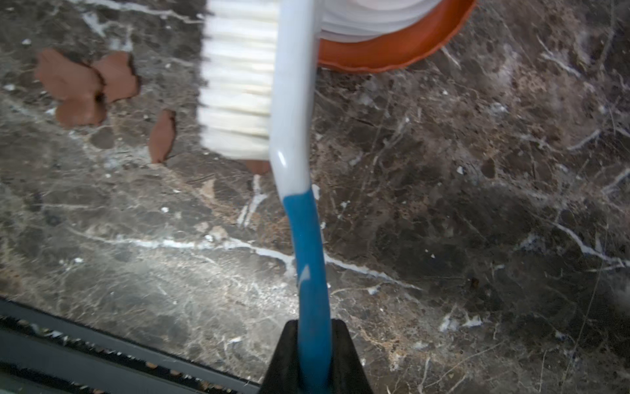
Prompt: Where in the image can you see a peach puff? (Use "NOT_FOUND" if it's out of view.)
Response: NOT_FOUND

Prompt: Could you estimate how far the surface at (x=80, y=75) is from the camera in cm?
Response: 16.5 cm

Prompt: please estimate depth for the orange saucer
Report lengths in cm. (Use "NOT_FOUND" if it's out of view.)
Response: 18.7 cm

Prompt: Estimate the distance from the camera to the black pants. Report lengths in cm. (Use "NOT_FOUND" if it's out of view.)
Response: NOT_FOUND

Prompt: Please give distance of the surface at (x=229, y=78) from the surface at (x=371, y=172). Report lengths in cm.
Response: 14.1 cm

